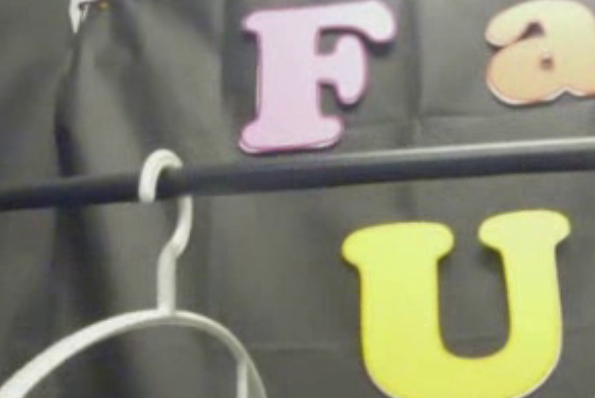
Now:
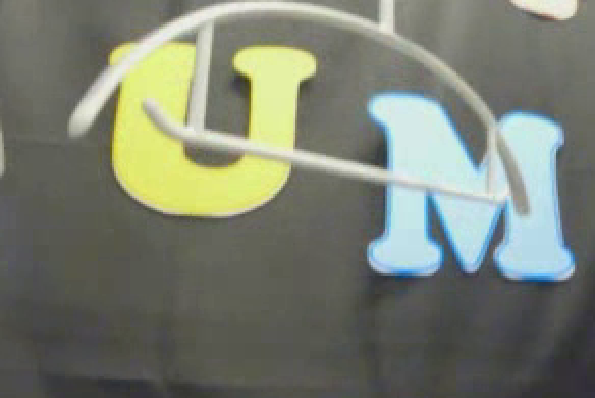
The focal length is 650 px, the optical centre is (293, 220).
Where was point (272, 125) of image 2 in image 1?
[533, 300]
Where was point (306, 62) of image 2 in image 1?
[558, 223]
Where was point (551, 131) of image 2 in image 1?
out of view
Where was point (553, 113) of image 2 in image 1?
out of view
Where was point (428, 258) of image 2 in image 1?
out of view
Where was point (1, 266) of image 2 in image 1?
out of view
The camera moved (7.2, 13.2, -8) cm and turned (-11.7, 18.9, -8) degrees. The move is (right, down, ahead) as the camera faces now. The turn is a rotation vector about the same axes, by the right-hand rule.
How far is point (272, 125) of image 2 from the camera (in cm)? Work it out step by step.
In image 1: (533, 300)
Lens distortion: too large to triangulate
Depth ≈ 101.5 cm
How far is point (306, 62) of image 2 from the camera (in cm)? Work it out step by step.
In image 1: (558, 223)
Lens distortion: too large to triangulate
Depth ≈ 103.2 cm
